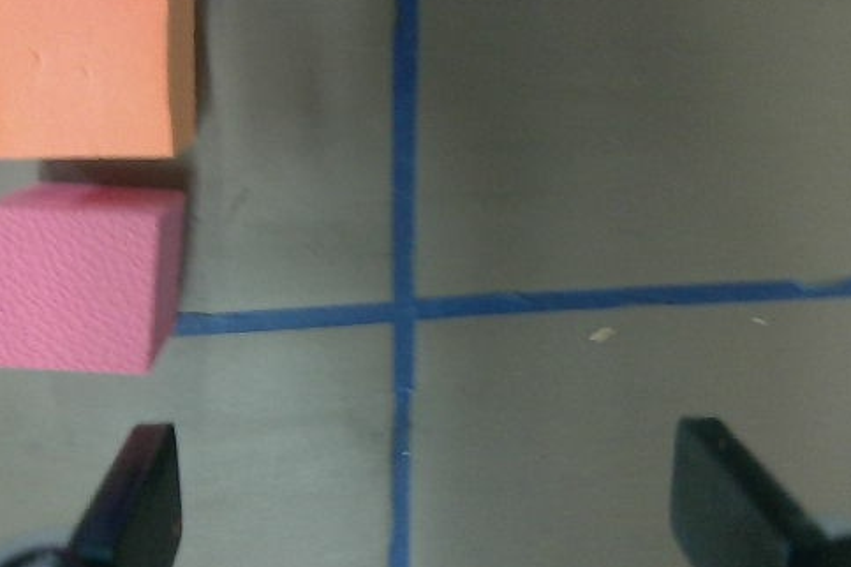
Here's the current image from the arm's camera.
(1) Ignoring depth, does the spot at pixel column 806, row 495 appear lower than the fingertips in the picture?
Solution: Yes.
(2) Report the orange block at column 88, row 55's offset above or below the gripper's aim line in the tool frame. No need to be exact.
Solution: Go 0.07 m up.
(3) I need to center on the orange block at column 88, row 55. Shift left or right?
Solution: It's left for the orange block at column 88, row 55.
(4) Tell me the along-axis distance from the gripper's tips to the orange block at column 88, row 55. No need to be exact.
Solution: It's 0.12 m.
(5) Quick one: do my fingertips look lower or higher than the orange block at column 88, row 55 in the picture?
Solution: In the picture, the fingertips appear lower than the orange block at column 88, row 55.
